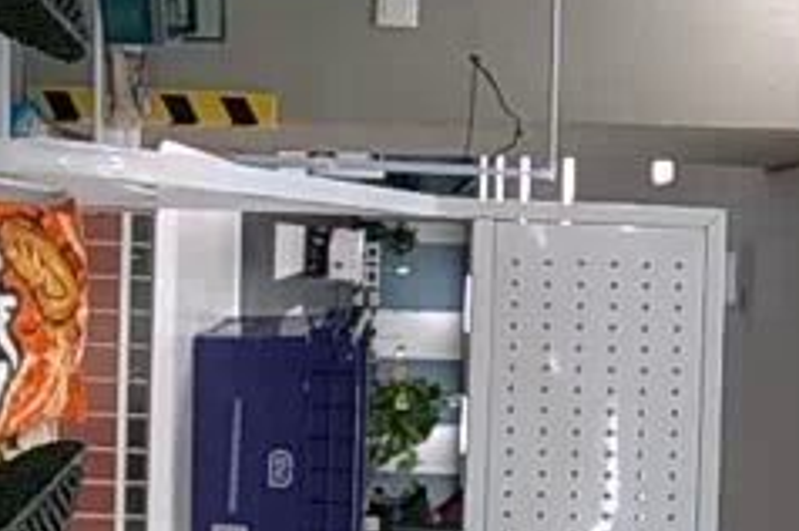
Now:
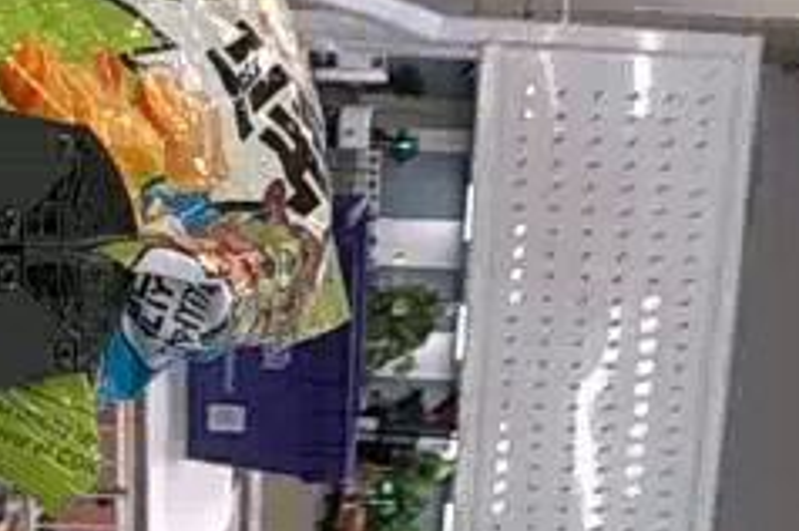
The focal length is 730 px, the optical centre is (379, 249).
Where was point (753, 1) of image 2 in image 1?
[732, 113]
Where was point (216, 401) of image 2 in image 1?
[219, 521]
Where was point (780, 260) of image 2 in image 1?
[779, 356]
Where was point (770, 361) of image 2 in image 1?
[777, 459]
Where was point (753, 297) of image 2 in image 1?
[755, 393]
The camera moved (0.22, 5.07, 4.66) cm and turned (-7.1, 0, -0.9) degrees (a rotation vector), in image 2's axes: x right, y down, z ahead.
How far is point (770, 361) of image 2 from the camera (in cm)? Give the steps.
Same point in image 1: (777, 459)
Lens distortion: small
Corrected for the turn = (777, 459) rotated by (7.1, 0, 0.9) degrees = (763, 370)
Shift in y = 370 - 361 = 9 px, too small to triangulate
Estimated depth ~ 283.5 cm
